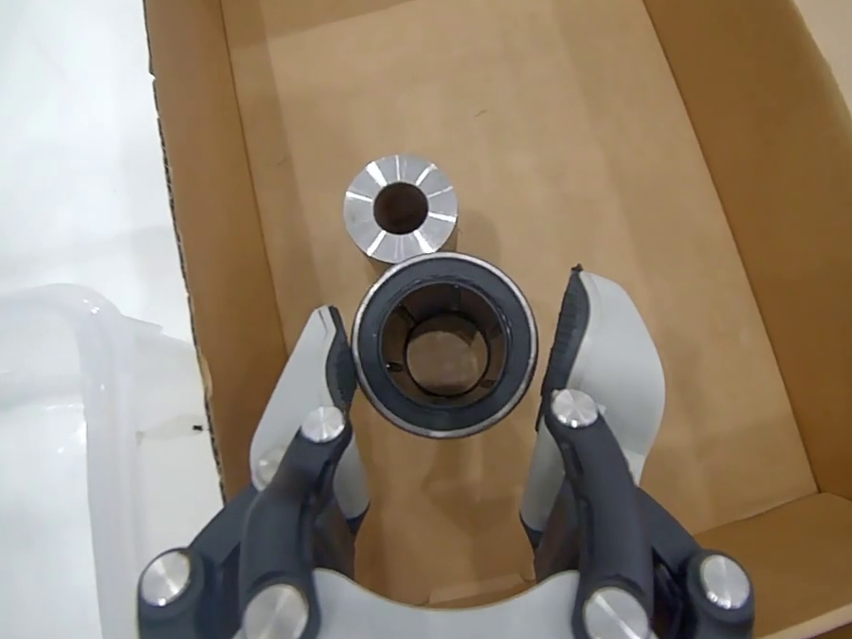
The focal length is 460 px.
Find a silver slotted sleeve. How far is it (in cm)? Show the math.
Location: (401, 204)
Edges: (344, 221), (456, 194)
Size in the image = √((456 - 344)² + (221 - 194)²) = 115 px
Actual size ≈ 3.7 cm
Depth = focal length × actual size / size in the image = 460 × 3.7 / 115 = 14.8 cm
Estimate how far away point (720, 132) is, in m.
0.19
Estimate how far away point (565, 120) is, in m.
0.20
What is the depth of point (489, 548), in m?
0.18
